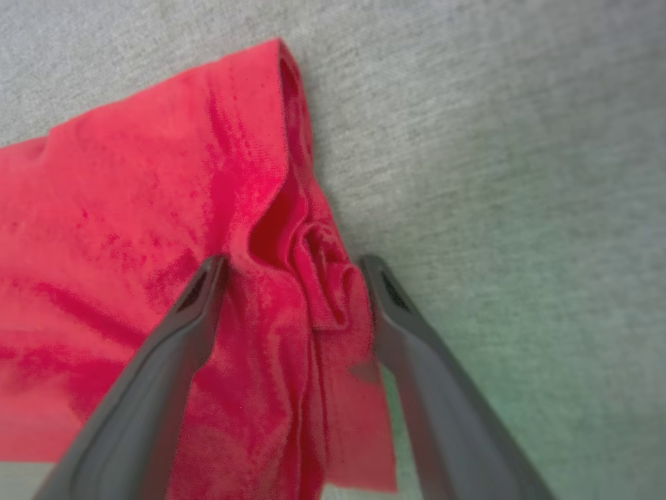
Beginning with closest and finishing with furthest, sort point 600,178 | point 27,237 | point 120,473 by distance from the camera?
point 120,473 → point 600,178 → point 27,237

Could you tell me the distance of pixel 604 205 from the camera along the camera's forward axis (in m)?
0.081

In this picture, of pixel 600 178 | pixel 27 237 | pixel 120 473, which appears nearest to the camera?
pixel 120 473

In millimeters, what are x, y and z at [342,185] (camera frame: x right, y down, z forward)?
(2, -17, 93)

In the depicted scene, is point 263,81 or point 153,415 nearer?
point 153,415

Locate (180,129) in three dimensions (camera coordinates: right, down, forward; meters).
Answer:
(-0.042, -0.033, 0.089)

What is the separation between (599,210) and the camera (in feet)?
0.266

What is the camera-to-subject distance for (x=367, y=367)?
0.095m

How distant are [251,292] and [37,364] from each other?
105 millimetres

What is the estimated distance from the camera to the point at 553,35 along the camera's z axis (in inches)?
3.11

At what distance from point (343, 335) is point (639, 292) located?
0.067 m

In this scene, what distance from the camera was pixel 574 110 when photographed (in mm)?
80

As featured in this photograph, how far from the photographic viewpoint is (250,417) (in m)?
0.099

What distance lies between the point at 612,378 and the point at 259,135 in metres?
0.102

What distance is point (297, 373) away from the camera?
3.72 inches

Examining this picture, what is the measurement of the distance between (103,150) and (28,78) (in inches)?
2.55

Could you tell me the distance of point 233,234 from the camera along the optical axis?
0.094 metres

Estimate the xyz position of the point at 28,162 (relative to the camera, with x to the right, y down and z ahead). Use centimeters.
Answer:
(-10.6, -3.1, 10.4)

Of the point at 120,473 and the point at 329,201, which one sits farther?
the point at 329,201

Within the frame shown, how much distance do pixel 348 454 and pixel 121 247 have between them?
0.095 meters

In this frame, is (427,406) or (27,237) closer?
(427,406)

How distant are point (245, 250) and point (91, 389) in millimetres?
88

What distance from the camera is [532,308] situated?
0.086m
